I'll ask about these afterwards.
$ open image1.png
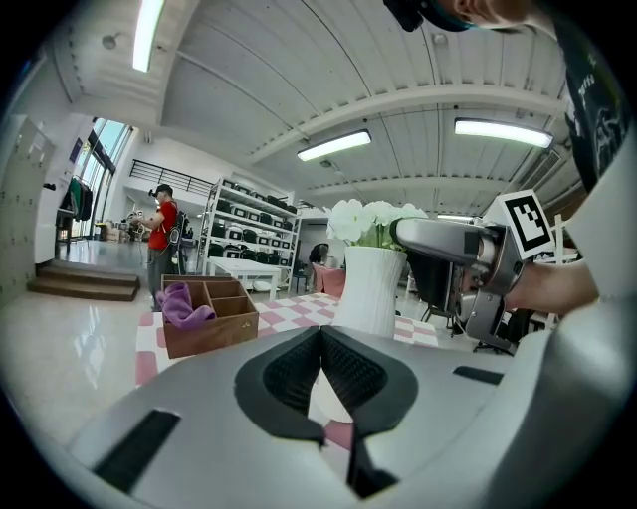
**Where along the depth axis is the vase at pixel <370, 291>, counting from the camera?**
0.15 m

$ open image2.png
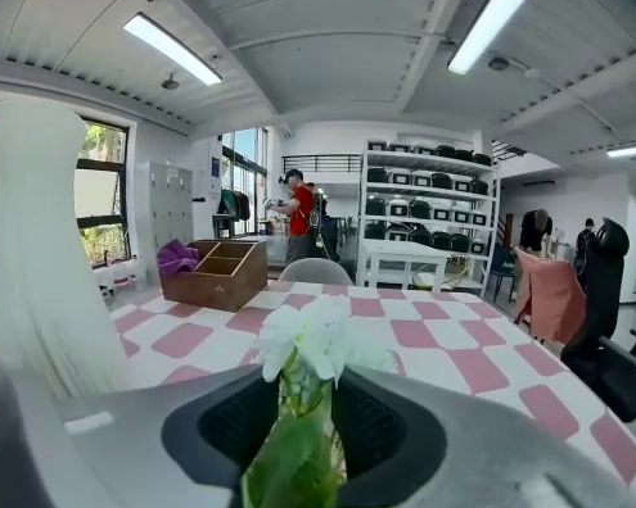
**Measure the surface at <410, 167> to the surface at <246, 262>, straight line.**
3.15 m

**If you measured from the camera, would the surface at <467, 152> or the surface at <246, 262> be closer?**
the surface at <246, 262>

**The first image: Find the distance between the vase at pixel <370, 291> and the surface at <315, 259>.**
3.58 m

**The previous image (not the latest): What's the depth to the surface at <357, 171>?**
2.89 m

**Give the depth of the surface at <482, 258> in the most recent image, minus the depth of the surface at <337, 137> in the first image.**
0.65 m

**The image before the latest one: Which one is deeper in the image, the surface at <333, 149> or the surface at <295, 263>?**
the surface at <295, 263>

